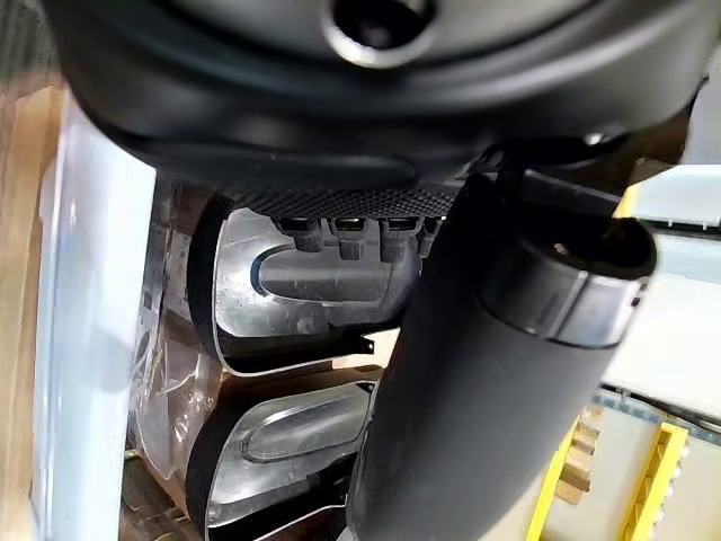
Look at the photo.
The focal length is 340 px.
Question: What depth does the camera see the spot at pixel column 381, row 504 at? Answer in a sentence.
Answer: Judging by eye, the spot at pixel column 381, row 504 is 3 inches from the camera.

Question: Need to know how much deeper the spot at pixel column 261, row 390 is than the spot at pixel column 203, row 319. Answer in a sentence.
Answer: Depth-wise, the spot at pixel column 261, row 390 exceeds the spot at pixel column 203, row 319 by 2 inches.

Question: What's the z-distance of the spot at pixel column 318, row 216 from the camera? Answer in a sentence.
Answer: The camera's distance to the spot at pixel column 318, row 216 comes out to 4 inches.

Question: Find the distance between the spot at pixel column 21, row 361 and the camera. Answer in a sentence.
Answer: The spot at pixel column 21, row 361 has a depth from the camera of 15 inches.

